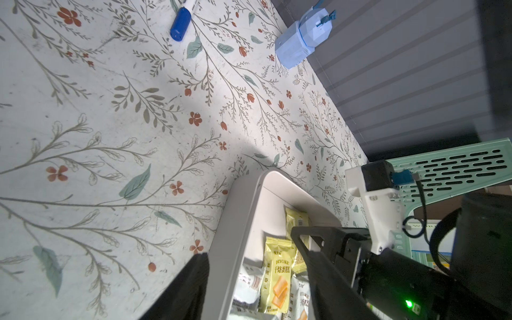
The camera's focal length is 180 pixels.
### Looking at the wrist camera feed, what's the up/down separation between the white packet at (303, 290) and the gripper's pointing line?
In the gripper's frame, the white packet at (303, 290) sits relative to its pointing line, up or down, at 180 mm down.

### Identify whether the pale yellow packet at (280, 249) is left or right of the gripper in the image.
For alignment with the pale yellow packet at (280, 249), the direction of travel is right.

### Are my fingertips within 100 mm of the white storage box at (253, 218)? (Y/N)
Y

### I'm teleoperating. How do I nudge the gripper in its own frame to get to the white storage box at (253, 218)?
Using the gripper's own axes, the move from the fingertips to the white storage box at (253, 218) is 2 mm left, 39 mm down and 70 mm forward.

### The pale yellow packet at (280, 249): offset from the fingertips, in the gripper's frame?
The fingertips will meet the pale yellow packet at (280, 249) after a gripper-frame move of 34 mm right, 128 mm down and 107 mm forward.

